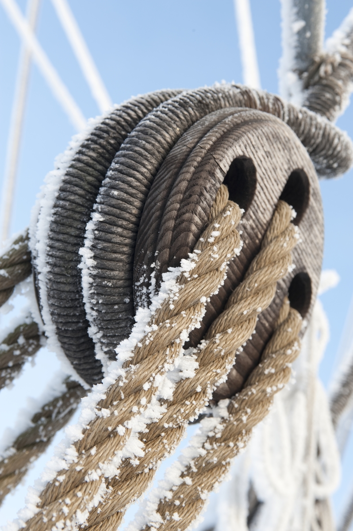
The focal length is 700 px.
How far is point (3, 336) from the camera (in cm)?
47.6
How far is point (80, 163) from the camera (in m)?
0.42
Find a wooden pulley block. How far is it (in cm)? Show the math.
Position in the image: (169, 212)
Opposite edges: (40, 303), (316, 118)
Size in the image = √((316 − 40)² + (303 − 118)²) = 332 px
Physical size ≈ 20.1 cm
Distance = focal length × physical size / size in the image = 700 × 20.1 / 332 = 42.4 cm
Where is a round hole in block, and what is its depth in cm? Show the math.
Position in the image: (241, 181)
Opposite edges: (241, 156), (245, 211)
Size in the image = √((245 − 241)² + (211 − 156)²) = 55 px
Physical size ≈ 3.5 cm
Distance = focal length × physical size / size in the image = 700 × 3.5 / 55 = 44.5 cm
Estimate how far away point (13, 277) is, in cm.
45.1
